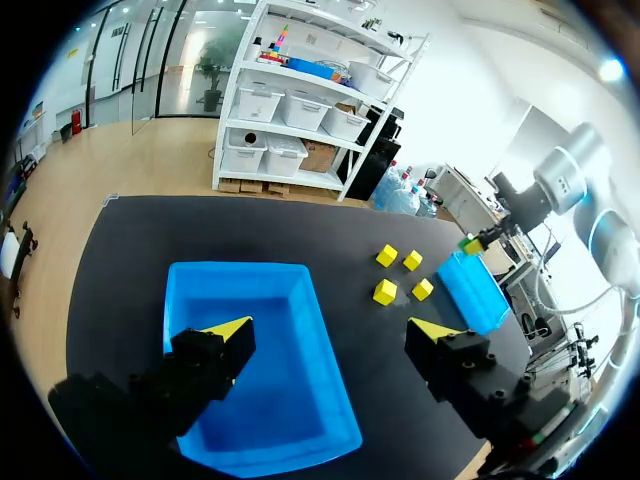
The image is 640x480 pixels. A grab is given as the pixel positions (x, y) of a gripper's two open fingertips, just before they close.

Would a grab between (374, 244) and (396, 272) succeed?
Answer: Yes

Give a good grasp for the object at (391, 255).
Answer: [[374, 251], [394, 264]]

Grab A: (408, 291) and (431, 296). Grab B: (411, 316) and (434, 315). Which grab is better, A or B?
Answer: A

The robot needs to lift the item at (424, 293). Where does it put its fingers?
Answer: [[411, 283], [427, 299]]

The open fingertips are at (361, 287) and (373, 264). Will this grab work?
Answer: No

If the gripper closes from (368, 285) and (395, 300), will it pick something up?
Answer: Yes

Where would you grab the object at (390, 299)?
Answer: [[370, 288], [393, 301]]

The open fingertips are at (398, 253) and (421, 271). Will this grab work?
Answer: Yes

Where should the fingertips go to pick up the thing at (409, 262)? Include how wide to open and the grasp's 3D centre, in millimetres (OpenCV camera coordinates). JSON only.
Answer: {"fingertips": [[402, 255], [418, 269]], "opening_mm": 51, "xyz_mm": [189, 42, 469]}

